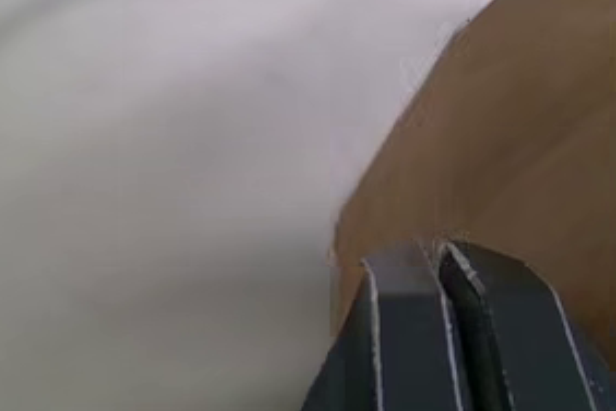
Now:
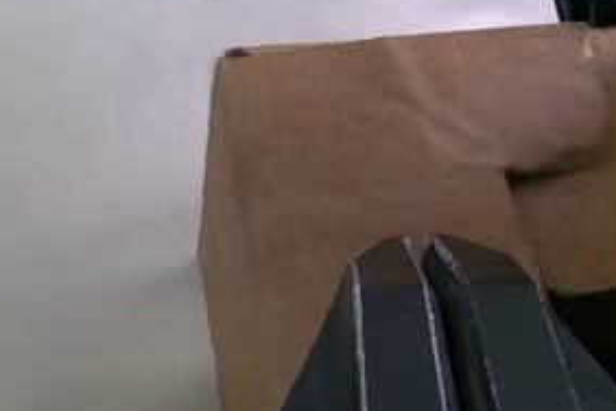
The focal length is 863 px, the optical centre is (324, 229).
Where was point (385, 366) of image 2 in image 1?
on the gripper
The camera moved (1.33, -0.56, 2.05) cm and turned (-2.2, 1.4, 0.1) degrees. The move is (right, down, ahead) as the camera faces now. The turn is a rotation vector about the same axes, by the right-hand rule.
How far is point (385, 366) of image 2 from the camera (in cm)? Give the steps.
In image 1: it moves with the camera, so can't triangulate
Estimated depth ≈ 7.0 cm
